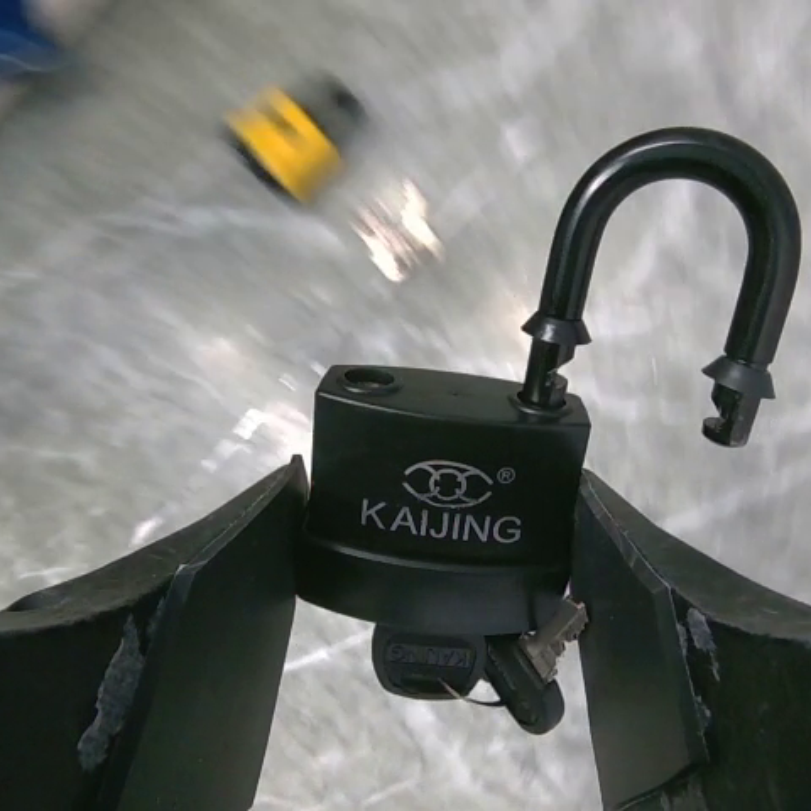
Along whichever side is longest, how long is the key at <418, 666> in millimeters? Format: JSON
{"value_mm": 23}
